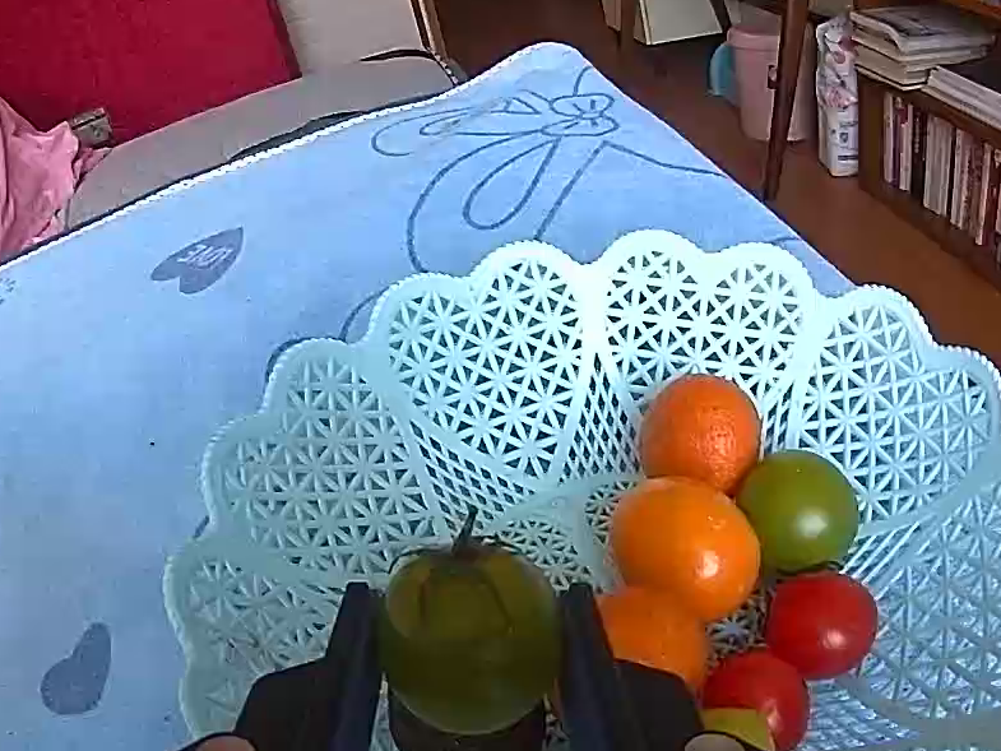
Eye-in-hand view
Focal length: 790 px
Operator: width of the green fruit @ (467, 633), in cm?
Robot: 2.9 centimeters
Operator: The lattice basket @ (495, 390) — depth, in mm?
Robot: 258 millimeters
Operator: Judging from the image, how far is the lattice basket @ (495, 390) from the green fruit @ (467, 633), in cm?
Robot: 15.6 centimeters
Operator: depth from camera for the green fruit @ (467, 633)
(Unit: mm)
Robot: 107 millimeters
